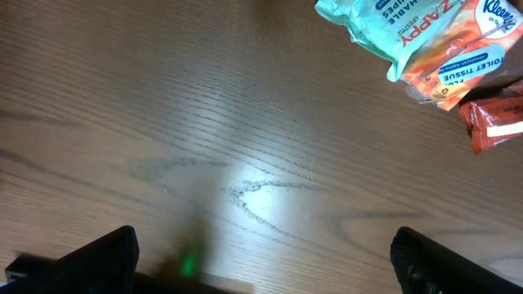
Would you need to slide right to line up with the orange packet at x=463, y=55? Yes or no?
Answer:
yes
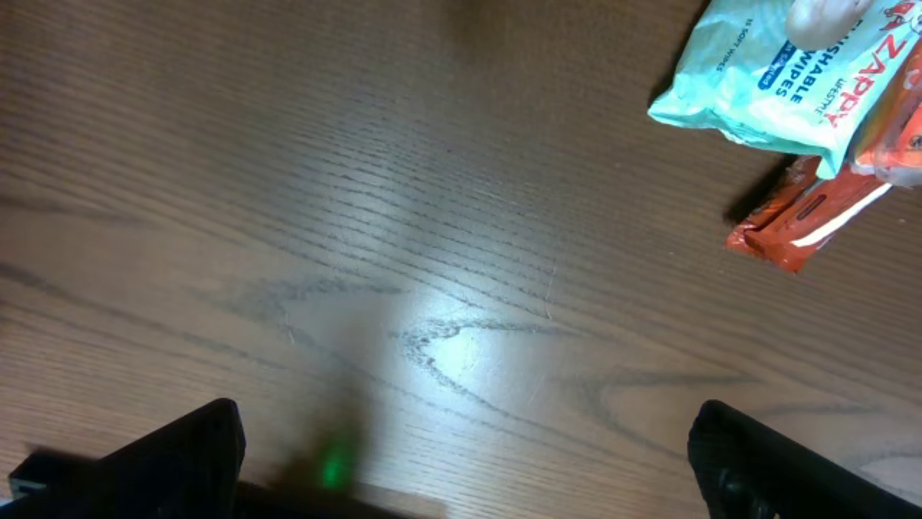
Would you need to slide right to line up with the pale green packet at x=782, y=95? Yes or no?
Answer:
yes
